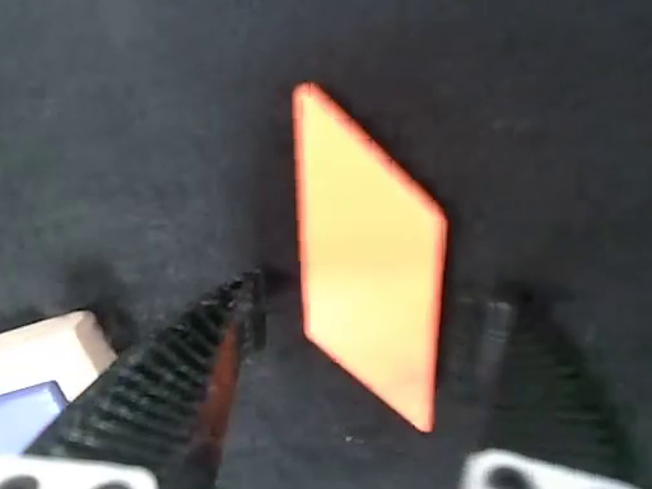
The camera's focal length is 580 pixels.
Seen from the camera, the surface at (571,89) lies at a depth of 101 millimetres.
In camera coordinates, the surface at (516,181) has a depth of 109 millimetres.
The estimated depth of the surface at (68,485) from the camera is 75 millimetres.
The vector from the surface at (571,89) to the surface at (68,485) has a length of 99 millimetres.
